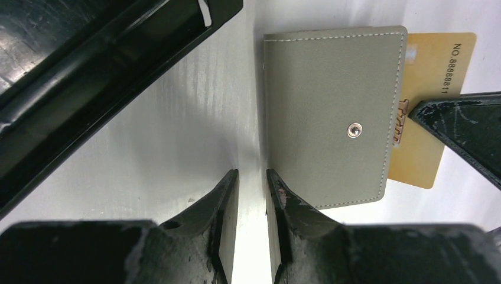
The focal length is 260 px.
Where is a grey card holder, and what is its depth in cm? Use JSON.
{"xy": [334, 68], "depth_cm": 12.8}
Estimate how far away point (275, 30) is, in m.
0.132
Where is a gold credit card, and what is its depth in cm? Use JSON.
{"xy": [439, 52], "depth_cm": 12.9}
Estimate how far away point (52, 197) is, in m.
0.112
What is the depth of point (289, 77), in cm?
12.7
